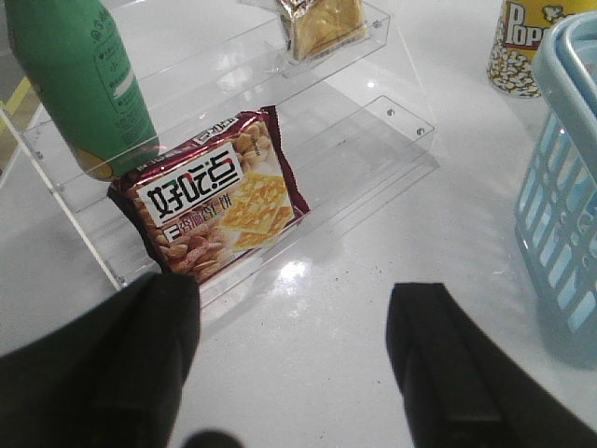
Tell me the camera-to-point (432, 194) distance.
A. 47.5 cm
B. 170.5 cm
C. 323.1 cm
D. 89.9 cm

A

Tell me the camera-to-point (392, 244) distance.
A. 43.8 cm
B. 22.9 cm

A

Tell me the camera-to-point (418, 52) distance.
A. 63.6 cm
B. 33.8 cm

A

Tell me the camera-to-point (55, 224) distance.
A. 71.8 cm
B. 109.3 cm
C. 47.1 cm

C

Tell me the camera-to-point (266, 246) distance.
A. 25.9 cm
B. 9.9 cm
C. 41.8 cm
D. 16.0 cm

C

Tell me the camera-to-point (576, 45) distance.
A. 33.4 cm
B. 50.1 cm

A

